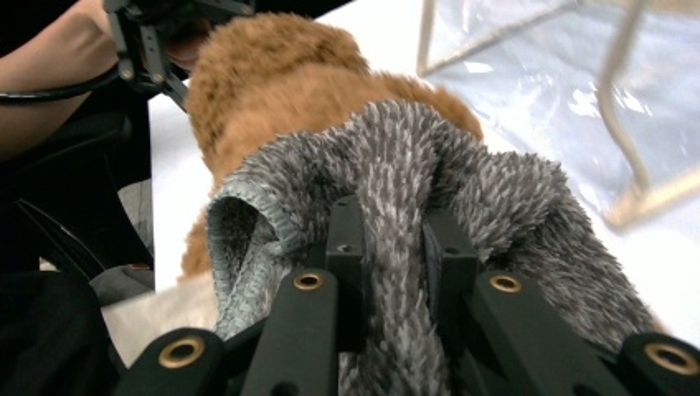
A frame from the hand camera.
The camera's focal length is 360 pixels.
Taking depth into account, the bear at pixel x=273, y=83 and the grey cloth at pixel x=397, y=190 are 11.6 centimetres apart.
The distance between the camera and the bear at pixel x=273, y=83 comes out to 18.0 centimetres.
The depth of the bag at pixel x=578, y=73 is 30.6 centimetres.
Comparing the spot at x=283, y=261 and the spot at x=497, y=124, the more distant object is the spot at x=497, y=124.
